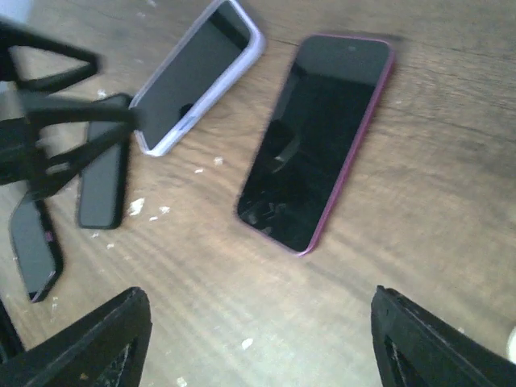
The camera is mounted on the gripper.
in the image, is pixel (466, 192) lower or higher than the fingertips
higher
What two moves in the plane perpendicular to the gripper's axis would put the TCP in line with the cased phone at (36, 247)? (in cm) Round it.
left: 29, down: 16
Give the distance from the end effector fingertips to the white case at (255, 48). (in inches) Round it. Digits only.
9
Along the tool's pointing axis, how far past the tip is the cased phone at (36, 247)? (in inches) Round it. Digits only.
10
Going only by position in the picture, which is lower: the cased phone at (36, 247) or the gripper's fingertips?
the gripper's fingertips
